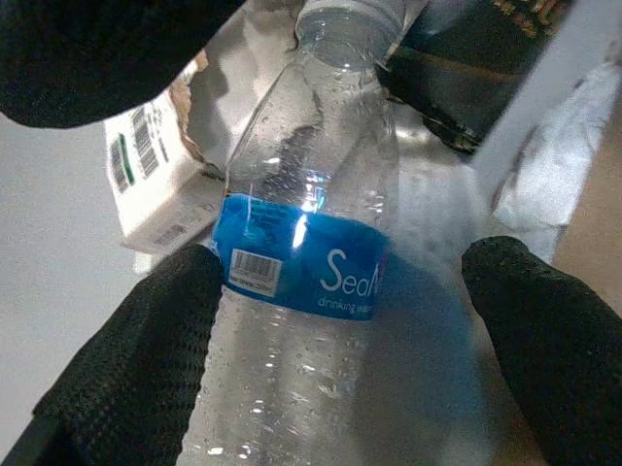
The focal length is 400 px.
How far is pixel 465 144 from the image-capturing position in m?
0.12

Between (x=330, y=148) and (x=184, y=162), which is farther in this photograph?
(x=184, y=162)

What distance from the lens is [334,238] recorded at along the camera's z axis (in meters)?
0.10

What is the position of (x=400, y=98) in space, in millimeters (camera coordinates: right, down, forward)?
(28, -43, 126)

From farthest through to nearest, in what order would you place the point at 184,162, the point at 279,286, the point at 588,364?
1. the point at 184,162
2. the point at 279,286
3. the point at 588,364

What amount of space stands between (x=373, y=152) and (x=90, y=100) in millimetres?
69

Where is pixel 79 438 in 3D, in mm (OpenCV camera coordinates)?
(-31, 28, 53)

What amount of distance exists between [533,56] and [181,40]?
9.3 cm

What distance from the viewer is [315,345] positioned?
0.333 ft

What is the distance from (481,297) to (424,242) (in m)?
0.03

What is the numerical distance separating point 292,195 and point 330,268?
2.1 cm

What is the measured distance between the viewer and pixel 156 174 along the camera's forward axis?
6.43 inches

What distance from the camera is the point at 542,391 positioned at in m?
0.07

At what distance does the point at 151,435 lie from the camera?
0.204 feet

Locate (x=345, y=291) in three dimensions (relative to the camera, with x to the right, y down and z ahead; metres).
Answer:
(0.008, 0.015, 0.098)

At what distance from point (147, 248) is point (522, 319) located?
159 mm

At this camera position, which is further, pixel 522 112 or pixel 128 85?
pixel 522 112

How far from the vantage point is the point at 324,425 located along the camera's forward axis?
0.11m

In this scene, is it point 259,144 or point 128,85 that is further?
point 259,144

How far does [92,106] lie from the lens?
65 mm

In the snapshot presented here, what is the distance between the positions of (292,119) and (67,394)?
7.8cm

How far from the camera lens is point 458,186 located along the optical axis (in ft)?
0.38

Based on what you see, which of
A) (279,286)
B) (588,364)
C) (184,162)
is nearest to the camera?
(588,364)
